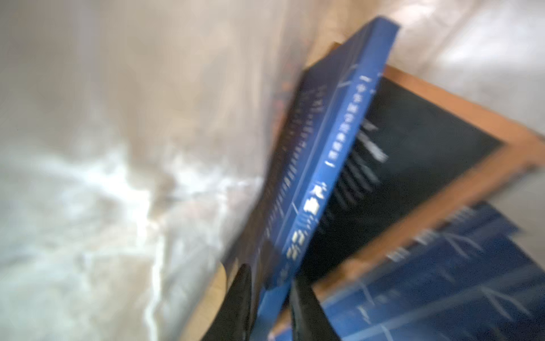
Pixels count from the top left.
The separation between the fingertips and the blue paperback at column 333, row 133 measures 3 in.
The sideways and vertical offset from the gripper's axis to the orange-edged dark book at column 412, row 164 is 2 in right and 2 in up.
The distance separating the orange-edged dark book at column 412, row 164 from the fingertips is 3 in.
